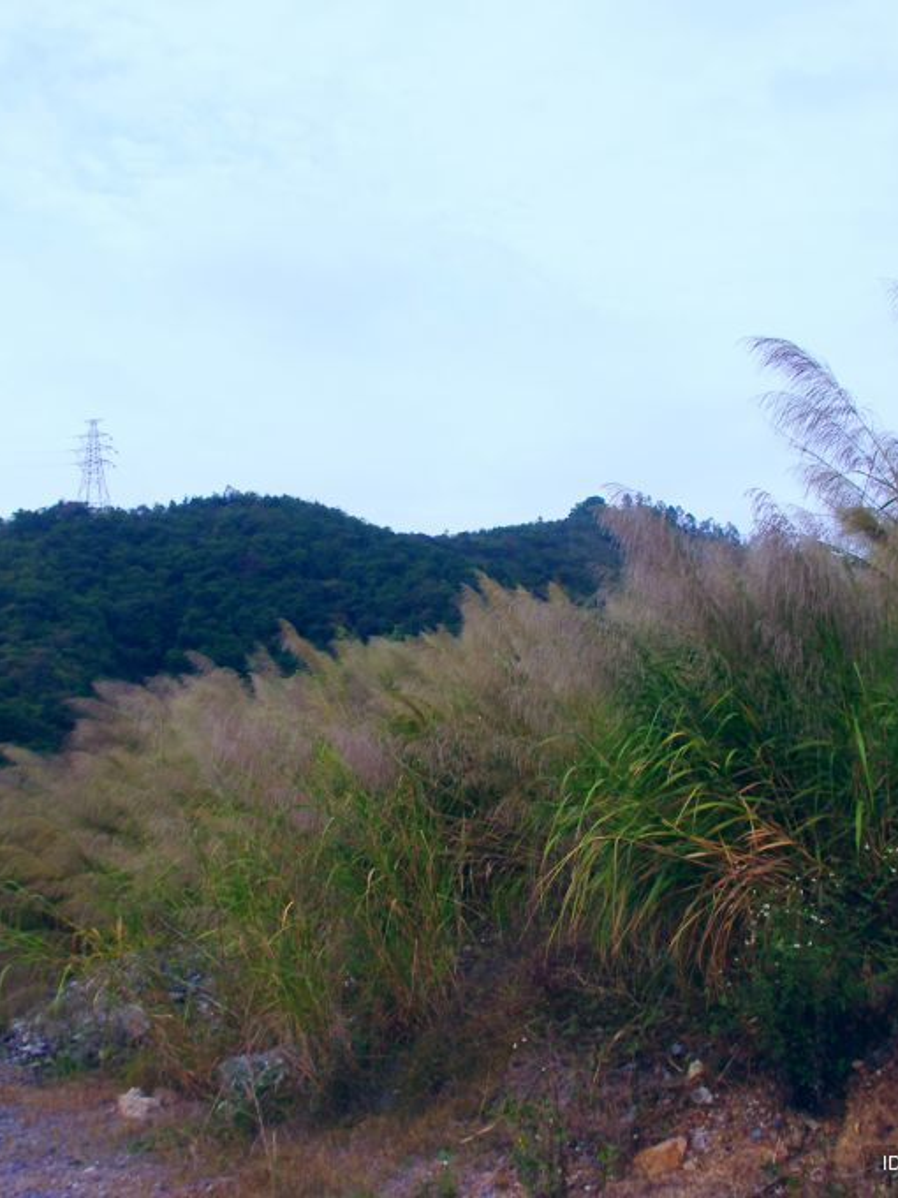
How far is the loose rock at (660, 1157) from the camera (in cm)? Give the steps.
Edges: (633, 1168), (688, 1145)
True span ≈ 24.0 cm
Span in the image = √((688 - 633)² + (1168 - 1145)²) = 60 px
Focal length ≈ 1390 px
Distance from the camera = focal length · true span / span in the image = 1390 · 24.0 / 60 = 556.0 cm
